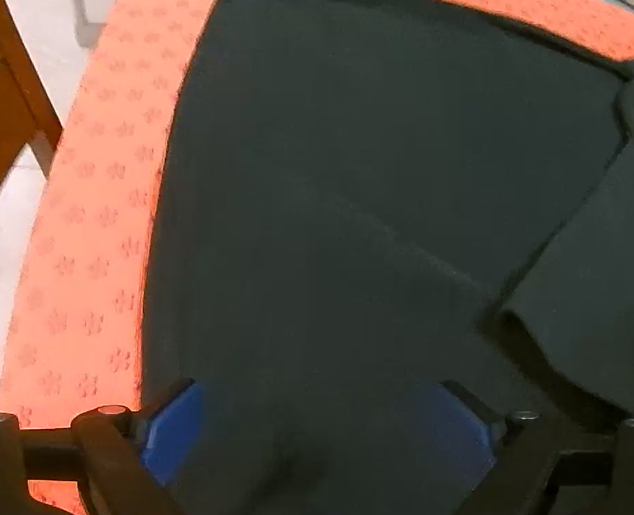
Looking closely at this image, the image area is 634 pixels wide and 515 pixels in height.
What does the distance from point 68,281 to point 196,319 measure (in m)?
0.069

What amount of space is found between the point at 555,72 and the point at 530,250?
0.622 ft

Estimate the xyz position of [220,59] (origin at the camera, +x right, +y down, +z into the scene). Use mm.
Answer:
(-62, -127, 312)

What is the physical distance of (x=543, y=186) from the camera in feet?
1.028

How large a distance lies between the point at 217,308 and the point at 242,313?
0.039 ft

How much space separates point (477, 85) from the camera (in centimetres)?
34.7

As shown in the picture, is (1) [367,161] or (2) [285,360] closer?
(2) [285,360]

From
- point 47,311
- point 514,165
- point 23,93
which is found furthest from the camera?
point 23,93

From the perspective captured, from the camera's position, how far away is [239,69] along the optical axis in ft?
1.020

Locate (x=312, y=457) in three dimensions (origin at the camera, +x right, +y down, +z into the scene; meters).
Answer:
(-0.002, 0.086, 0.213)

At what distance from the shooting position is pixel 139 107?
29.0cm

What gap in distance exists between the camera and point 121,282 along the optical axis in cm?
23.8

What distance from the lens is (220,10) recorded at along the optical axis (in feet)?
1.108

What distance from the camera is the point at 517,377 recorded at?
0.810 ft

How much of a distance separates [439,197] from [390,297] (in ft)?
0.241

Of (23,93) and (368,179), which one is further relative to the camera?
(23,93)

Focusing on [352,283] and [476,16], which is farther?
[476,16]

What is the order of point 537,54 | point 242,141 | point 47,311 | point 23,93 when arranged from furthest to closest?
point 23,93 > point 537,54 > point 242,141 > point 47,311

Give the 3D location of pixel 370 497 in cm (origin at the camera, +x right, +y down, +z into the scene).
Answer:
(2.3, 10.5, 20.9)

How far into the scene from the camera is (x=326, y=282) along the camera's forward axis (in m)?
0.253

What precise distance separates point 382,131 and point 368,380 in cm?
15.3

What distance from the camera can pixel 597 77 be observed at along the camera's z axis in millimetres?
393

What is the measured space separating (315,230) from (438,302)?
0.073m
